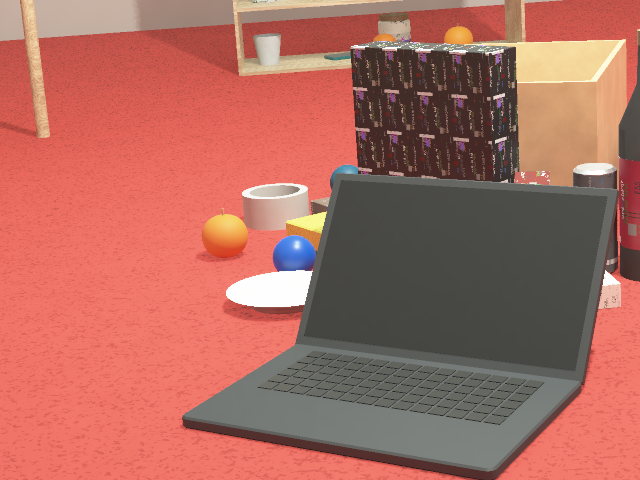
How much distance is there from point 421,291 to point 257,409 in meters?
0.236

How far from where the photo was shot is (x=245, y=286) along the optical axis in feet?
5.620

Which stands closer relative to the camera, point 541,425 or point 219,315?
point 541,425

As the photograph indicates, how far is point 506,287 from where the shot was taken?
1406 millimetres

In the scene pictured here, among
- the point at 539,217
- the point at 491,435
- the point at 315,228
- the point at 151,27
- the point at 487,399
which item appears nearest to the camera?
the point at 491,435

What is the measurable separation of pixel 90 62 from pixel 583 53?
2226 mm

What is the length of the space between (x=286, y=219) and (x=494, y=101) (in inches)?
20.19

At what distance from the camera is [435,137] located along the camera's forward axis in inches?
65.49

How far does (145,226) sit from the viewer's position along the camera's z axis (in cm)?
210.4

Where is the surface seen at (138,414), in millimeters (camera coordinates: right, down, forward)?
(-181, 174, 1365)

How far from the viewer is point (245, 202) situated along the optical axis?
204.3 centimetres

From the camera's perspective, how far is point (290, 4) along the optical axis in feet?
11.688

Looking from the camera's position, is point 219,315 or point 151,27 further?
point 151,27

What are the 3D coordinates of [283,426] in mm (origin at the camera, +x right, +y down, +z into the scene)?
(-34, 174, 1279)

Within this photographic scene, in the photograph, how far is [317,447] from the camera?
124.5cm

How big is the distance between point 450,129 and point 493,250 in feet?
0.859

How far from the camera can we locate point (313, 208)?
6.760 feet

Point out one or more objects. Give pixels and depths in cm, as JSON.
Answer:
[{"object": "ball", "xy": [294, 254], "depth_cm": 174.7}, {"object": "laptop", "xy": [433, 325], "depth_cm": 143.0}]
